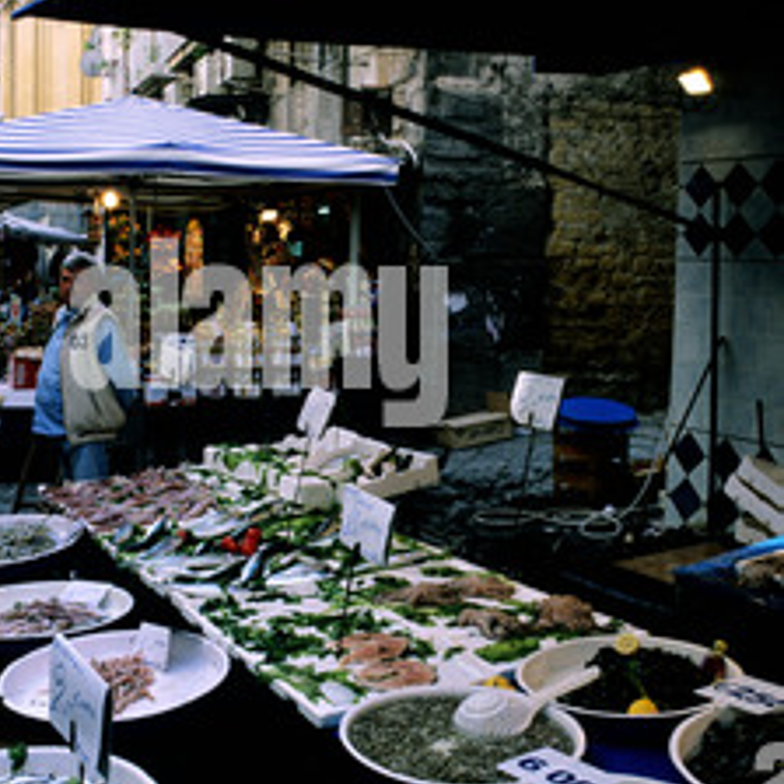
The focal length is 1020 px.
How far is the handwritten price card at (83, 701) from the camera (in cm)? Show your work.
Edges: (58, 637), (103, 782)
Real size ≈ 39.3 cm
Size in pixels = √((103 - 58)² + (782 - 637)²) = 152 px
Depth = focal length × real size / size in pixels = 1020 × 39.3 / 152 = 263.7 cm
